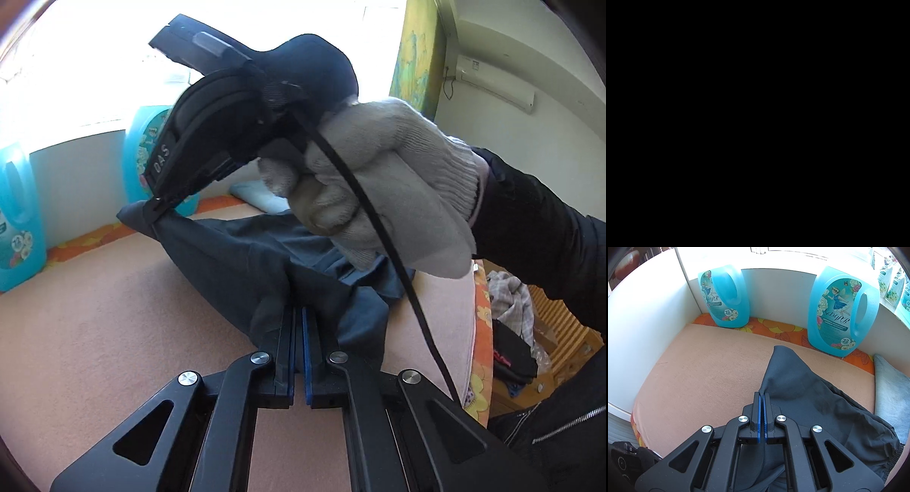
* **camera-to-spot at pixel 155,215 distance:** 15.1 cm
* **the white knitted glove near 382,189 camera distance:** 8.9 cm
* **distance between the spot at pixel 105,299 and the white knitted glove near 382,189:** 30.0 cm
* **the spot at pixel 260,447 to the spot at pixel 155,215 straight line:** 19.6 cm
